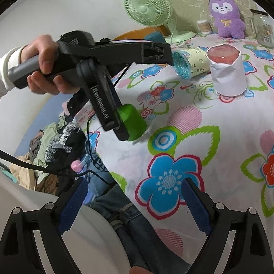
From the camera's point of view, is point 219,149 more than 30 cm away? No.
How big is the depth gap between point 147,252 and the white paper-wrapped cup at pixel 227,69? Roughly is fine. 7 cm.
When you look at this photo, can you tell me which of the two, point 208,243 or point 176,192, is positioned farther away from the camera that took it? Point 176,192.
